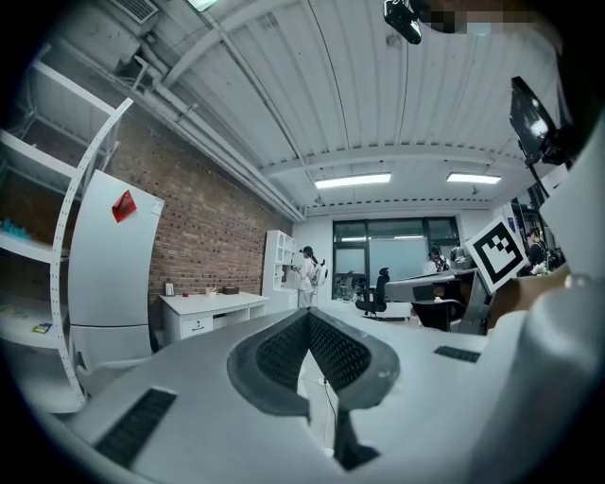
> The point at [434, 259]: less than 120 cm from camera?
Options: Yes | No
No
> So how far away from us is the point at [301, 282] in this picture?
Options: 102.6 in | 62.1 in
102.6 in
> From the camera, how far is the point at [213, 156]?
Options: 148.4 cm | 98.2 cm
148.4 cm
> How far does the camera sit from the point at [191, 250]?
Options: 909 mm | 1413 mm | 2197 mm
1413 mm
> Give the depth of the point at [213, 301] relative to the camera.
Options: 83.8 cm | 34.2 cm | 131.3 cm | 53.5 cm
131.3 cm
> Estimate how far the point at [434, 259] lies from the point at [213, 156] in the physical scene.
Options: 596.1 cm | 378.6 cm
378.6 cm
